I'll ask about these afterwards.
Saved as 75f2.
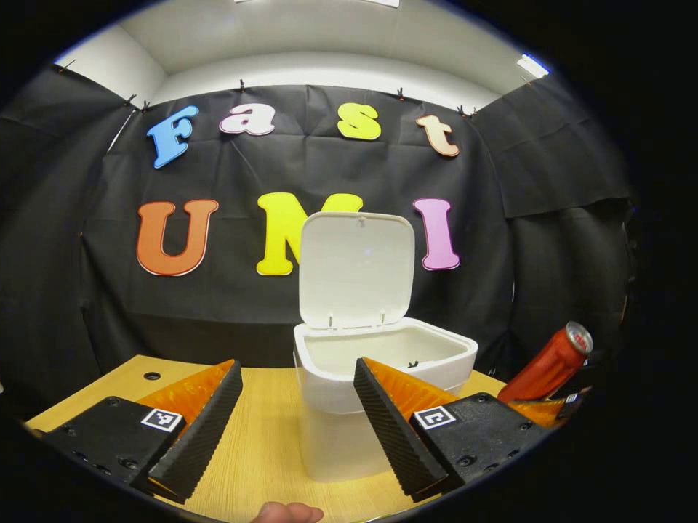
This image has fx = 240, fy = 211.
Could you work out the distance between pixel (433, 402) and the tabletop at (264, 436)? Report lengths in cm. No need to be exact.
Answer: About 41 centimetres.
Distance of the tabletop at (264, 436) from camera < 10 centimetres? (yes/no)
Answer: No.
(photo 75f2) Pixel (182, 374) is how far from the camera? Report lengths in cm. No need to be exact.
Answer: About 46 centimetres.
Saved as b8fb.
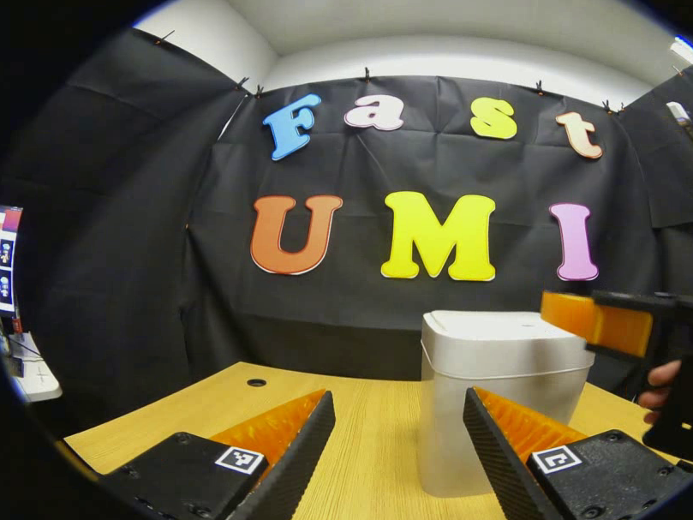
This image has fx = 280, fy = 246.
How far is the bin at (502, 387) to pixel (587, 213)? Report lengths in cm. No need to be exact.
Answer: About 87 centimetres.
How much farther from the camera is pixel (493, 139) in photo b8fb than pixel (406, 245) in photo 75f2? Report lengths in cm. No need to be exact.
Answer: 43 centimetres.
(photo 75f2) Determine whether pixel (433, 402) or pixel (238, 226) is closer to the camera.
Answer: Pixel (433, 402).
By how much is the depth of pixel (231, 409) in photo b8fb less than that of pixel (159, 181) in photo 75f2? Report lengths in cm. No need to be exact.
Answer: 11 centimetres.
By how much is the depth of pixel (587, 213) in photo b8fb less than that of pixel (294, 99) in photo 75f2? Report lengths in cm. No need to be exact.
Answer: 11 centimetres.
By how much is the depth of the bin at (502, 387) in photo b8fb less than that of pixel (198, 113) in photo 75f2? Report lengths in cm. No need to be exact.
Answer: 43 centimetres.
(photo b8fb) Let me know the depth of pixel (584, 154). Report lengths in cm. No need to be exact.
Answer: About 69 centimetres.
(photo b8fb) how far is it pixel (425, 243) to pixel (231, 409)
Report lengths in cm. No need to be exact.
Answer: About 70 centimetres.
